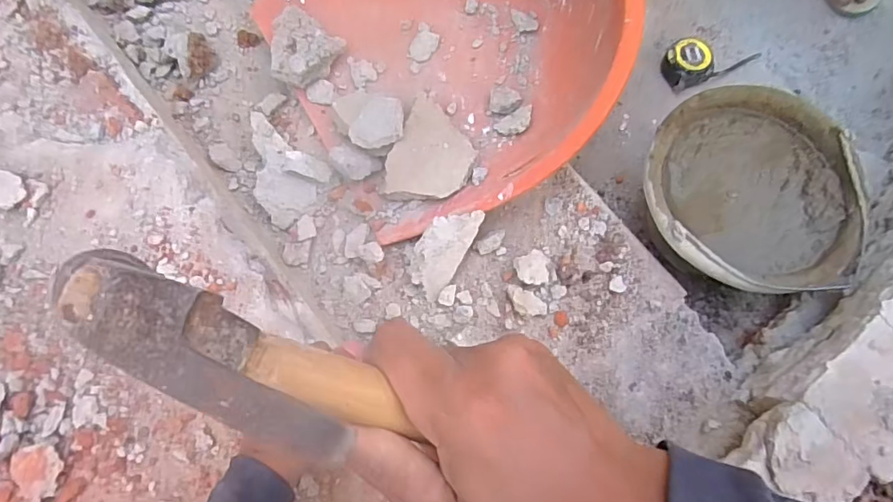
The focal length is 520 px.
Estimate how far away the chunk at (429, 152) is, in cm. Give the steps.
Opposite edges: (438, 104), (390, 197)
True size ≈ 13.0 cm
Apparent size = √((438 − 390)² + (197 − 104)²) = 105 px
Distance = focal length × true size ÷ apparent size = 520 × 13.0 ÷ 105 = 64.4 cm
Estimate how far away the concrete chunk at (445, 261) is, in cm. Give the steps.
Opposite edges: (480, 210), (428, 301)
True size ≈ 12.5 cm
Apparent size = √((480 − 428)² + (301 − 210)²) = 105 px
Distance = focal length × true size ÷ apparent size = 520 × 12.5 ÷ 105 = 61.9 cm
